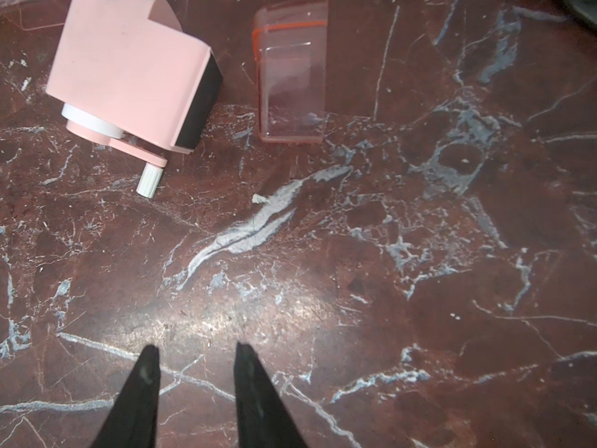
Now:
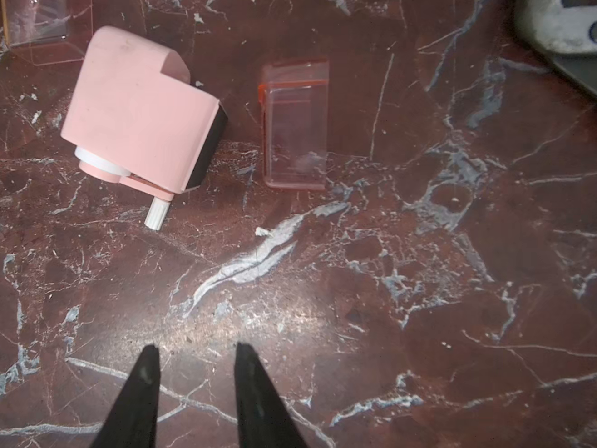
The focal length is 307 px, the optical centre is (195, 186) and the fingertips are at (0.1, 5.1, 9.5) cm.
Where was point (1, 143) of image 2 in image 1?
out of view
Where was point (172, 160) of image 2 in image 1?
[161, 114]
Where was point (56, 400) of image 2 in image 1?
[48, 377]
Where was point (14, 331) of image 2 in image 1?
[5, 306]
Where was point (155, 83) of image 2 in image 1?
[142, 31]
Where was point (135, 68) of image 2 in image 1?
[121, 16]
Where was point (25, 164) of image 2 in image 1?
[15, 133]
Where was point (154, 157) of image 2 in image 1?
[143, 112]
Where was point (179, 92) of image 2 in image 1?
[167, 39]
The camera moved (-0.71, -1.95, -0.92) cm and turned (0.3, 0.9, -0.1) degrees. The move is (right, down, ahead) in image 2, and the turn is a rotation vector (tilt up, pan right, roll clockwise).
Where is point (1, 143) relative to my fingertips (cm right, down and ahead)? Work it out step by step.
Match in image 1: out of view, so can't triangulate
Estimated depth ≈ 23.4 cm
Right of the camera ≈ -14.8 cm
Down from the camera ≈ -3.0 cm
From the fingertips = (right, down, depth) − fingertips = (-14.8, -3.0, 23.4) − (0.1, 5.1, 9.5) = (-14.9, -8.1, 13.9) cm
Between the fingers? no
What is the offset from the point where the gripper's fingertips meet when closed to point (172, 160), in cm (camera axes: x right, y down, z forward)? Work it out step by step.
Match in image 1: (161, 114)
Lens distortion: small
Without the rotation = (161, 114) rotated by (-0.3, -0.9, 0.1) degrees = (156, 115)
Disparity in y = 115 − 160 = -45 px
Pixels from centre = 115 − 186 = -71 px
Depth = (focal length × move down − pixels from centre × move ahead) ÷ disparity = (307 × (-1.95) − (-71) × (-0.92)) ÷ (-45) = (-598.65 − 65.32) ÷ (-45) = -663.97 ÷ (-45) = 14.8 cm
Right of the camera ≈ -1.1 cm
Down from the camera ≈ -1.1 cm
From the fingertips = (right, down, depth) − fingertips = (-1.1, -1.1, 14.8) − (0.1, 5.1, 9.5) = (-1.2, -6.2, 5.3) cm
Between the fingers? no
